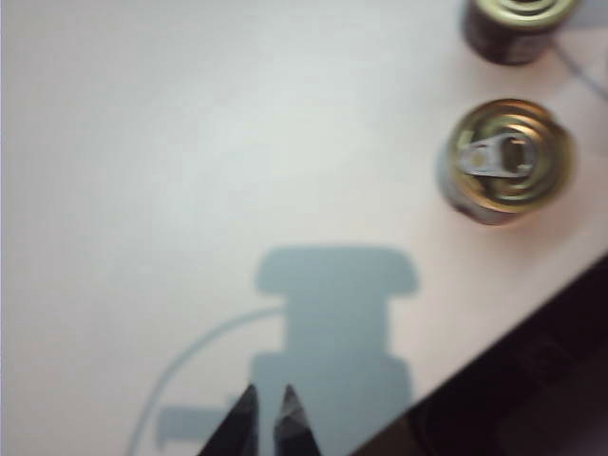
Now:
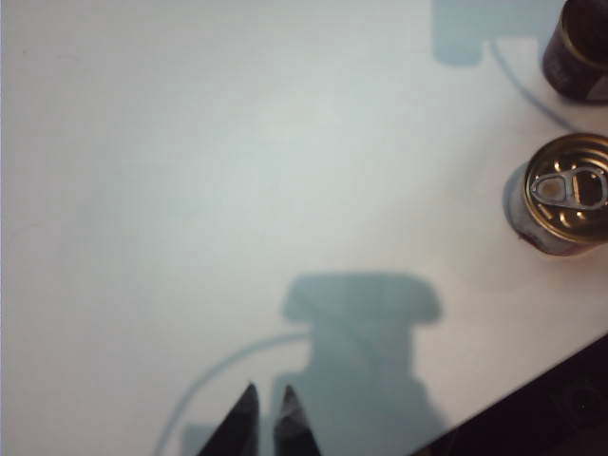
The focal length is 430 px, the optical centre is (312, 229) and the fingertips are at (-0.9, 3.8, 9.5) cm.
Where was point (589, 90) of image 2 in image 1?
[510, 52]
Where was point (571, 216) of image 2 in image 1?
[498, 184]
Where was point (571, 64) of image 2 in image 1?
[487, 25]
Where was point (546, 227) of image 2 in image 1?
[475, 198]
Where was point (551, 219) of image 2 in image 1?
[479, 190]
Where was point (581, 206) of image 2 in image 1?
[506, 174]
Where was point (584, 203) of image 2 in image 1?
[509, 170]
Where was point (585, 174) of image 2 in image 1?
[507, 141]
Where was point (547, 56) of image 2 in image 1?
[464, 20]
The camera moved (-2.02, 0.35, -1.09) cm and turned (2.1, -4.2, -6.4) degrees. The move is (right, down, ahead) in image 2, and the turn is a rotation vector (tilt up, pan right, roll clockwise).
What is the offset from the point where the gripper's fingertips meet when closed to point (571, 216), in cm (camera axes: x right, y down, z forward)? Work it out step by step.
In image 1: (498, 184)
Lens distortion: small
Without the rotation = (498, 184) rotated by (-2.1, 4.2, 6.4) degrees = (539, 222)
Disparity in x = 539 − 571 = -32 px
Pixels from centre = 539 − 312 = 227 px
Depth = (focal length × move right − pixels from centre × move ahead) / disparity = (430 × (-2.02) − 227 × (-1.09)) / (-32) = (-868.6 − (-247.43)) / (-32) = -621.17 / (-32) = 19.4 cm
Right of the camera = (x − centre x) × depth / focal length = (571 − 312) × 19.4 / 430 = 11.7 cm
Down from the camera = (y − centre y) × depth / focal length = (216 − 229) × 19.4 / 430 = -0.6 cm
Offset = (right, down, depth) − fingertips = (11.7, -0.6, 19.4) − (-0.9, 3.8, 9.5) = (12.6, -4.4, 9.9) cm
Between the fingers? no
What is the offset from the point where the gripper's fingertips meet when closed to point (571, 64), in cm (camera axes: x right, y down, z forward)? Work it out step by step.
In image 1: (487, 25)
Lens distortion: small
Without the rotation = (487, 25) rotated by (-2.1, 4.2, 6.4) degrees = (543, 60)
Disparity in x = 543 − 571 = -28 px
Pixels from centre = 543 − 312 = 231 px
Depth = (focal length × move right − pixels from centre × move ahead) / disparity = (430 × (-2.02) − 231 × (-1.09)) / (-28) = (-868.6 − (-251.79)) / (-28) = -616.81 / (-28) = 22.0 cm
Right of the camera = (x − centre x) × depth / focal length = (571 − 312) × 22.0 / 430 = 13.3 cm
Down from the camera = (y − centre y) × depth / focal length = (64 − 229) × 22.0 / 430 = -8.4 cm
Offset = (right, down, depth) − fingertips = (13.3, -8.4, 22.0) − (-0.9, 3.8, 9.5) = (14.2, -12.2, 12.5) cm
Between the fingers? no
